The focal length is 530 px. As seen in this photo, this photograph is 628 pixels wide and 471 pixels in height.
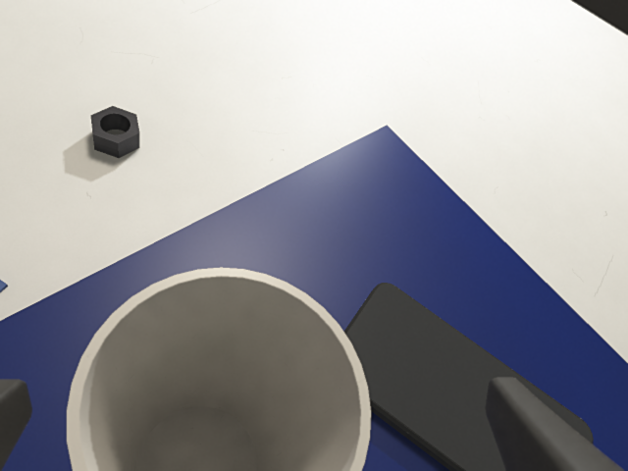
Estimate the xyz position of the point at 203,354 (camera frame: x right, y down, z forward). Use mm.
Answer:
(-43, 46, 203)

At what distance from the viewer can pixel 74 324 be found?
252 mm

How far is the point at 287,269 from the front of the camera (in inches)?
11.77

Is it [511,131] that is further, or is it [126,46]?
[511,131]

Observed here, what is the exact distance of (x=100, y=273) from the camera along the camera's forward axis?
0.269m

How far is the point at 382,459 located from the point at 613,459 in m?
0.136

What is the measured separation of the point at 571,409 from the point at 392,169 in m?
0.183

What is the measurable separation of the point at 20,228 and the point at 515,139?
0.355m

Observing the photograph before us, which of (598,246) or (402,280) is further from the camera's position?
(598,246)

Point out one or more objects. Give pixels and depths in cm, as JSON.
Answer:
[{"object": "cup", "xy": [219, 382], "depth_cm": 22.3}, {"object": "phone", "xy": [434, 381], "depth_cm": 27.6}, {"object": "nut", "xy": [115, 122], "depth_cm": 31.8}]

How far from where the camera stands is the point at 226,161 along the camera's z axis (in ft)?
1.092

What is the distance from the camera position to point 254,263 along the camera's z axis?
0.295 metres

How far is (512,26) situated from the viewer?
519 millimetres

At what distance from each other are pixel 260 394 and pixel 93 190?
0.517 ft

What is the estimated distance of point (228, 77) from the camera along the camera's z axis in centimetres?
37.4

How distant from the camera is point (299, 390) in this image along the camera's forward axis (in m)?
0.192

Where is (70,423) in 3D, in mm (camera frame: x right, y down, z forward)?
(-61, 47, 132)
